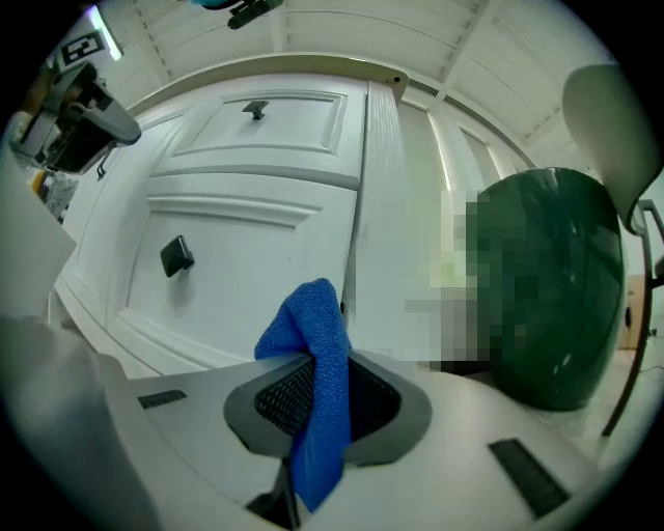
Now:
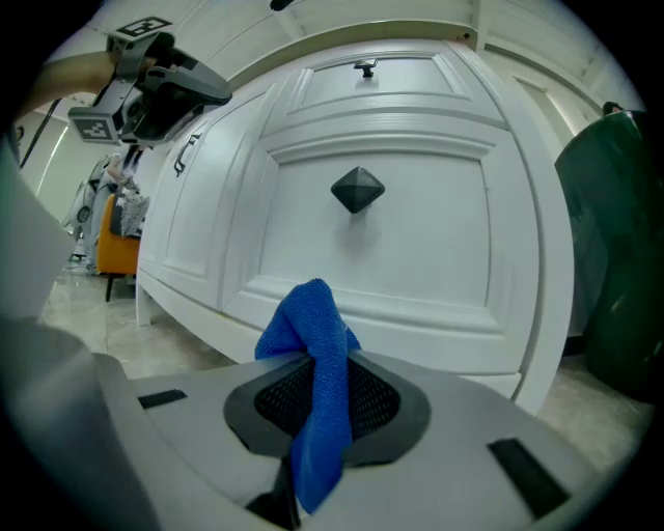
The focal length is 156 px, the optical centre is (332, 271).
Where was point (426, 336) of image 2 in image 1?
hidden
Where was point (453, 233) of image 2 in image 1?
[247, 301]
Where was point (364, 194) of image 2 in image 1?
[177, 263]
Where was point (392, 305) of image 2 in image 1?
[197, 352]
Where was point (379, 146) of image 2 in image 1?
[215, 211]
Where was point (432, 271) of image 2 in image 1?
[226, 331]
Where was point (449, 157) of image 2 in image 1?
[269, 225]
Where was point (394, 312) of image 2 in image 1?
[198, 358]
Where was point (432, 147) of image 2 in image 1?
[255, 216]
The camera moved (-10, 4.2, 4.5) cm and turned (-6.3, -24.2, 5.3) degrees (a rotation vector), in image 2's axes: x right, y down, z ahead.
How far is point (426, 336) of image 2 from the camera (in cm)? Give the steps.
Same point in image 1: hidden, so can't triangulate
Depth ≈ 9.3 cm
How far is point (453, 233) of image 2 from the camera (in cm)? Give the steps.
Same point in image 1: (247, 301)
Lens distortion: too large to triangulate
Depth ≈ 9.6 cm
